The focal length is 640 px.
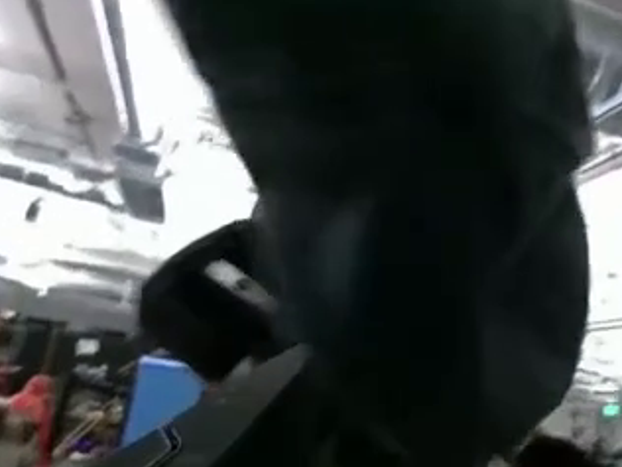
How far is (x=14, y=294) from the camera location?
15.753ft

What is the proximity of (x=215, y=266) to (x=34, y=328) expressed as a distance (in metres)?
4.952

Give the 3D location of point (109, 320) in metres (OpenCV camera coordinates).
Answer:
(-1.441, 0.640, 4.891)

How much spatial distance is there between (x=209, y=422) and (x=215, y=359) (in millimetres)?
150

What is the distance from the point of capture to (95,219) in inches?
193.96

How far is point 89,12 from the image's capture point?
3219 millimetres

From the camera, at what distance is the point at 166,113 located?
3792 mm

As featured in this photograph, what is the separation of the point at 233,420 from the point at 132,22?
3.371m

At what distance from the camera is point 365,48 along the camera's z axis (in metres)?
0.092

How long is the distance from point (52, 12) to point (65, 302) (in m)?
2.264

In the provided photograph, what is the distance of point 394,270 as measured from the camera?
0.099 meters

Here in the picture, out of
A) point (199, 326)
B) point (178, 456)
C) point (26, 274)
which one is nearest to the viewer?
point (178, 456)

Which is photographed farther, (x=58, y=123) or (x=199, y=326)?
(x=58, y=123)

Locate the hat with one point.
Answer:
(410, 213)

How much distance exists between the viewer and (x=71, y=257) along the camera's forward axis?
488.2 centimetres

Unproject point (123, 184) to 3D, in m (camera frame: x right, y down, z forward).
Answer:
(-1.201, -0.312, 4.441)

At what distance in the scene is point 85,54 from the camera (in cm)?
348.3

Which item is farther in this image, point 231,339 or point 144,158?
point 144,158
